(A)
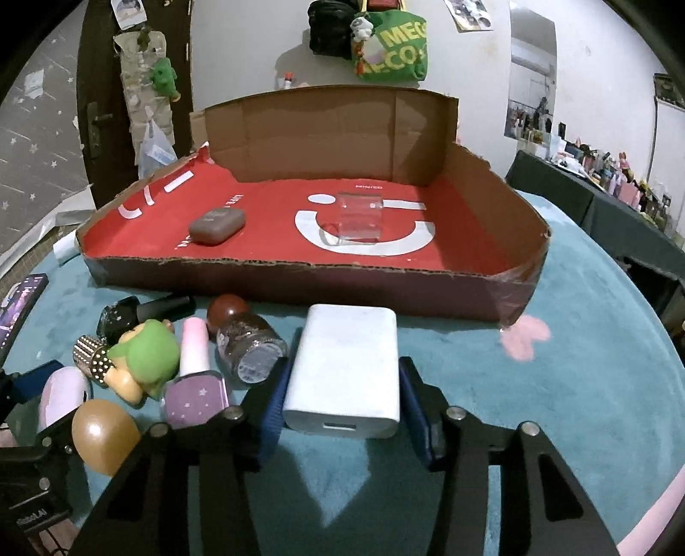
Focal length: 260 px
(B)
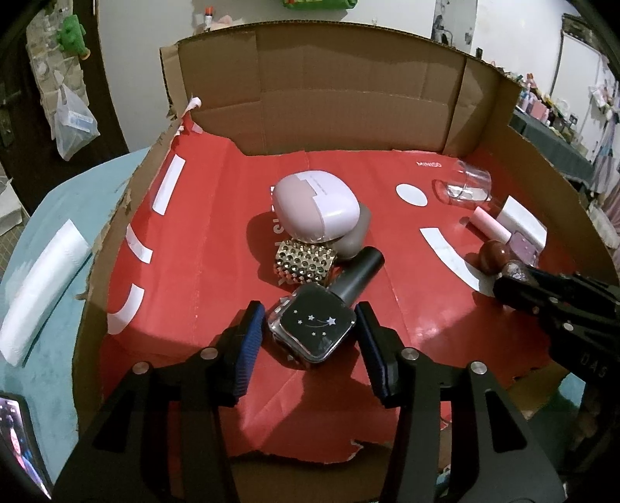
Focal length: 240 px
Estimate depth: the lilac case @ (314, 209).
0.120 meters
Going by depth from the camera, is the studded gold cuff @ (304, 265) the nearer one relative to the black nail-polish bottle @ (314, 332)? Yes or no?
no
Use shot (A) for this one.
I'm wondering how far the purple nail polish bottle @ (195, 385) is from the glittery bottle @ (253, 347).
0.033 meters
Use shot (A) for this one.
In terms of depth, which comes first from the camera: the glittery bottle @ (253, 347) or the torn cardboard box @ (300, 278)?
the glittery bottle
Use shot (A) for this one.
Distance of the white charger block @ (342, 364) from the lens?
0.102 meters
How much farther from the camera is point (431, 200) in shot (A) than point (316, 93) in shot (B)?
0.102 meters
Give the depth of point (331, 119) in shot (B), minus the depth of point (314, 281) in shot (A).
0.079 meters
